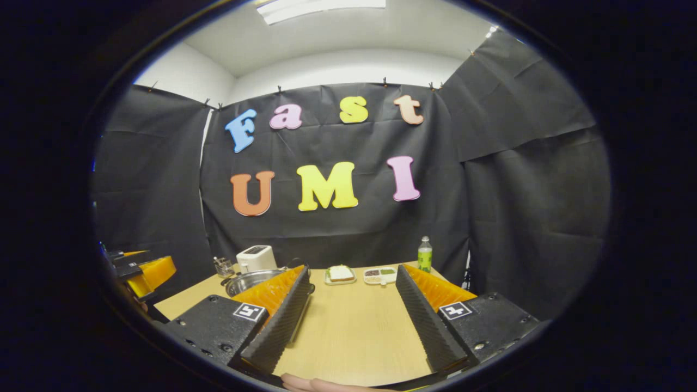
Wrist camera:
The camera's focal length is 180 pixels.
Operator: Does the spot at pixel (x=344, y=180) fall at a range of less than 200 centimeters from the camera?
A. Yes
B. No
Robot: A
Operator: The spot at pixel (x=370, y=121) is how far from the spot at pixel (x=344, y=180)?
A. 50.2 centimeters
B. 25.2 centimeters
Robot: A
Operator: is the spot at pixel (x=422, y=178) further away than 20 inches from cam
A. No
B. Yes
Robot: B
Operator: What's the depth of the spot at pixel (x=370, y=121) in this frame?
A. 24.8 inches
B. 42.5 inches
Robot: B
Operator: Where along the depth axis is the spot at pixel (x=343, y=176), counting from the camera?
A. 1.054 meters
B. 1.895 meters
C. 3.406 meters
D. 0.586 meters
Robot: A
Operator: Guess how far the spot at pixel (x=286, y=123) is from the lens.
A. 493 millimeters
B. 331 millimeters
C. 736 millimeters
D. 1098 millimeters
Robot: D
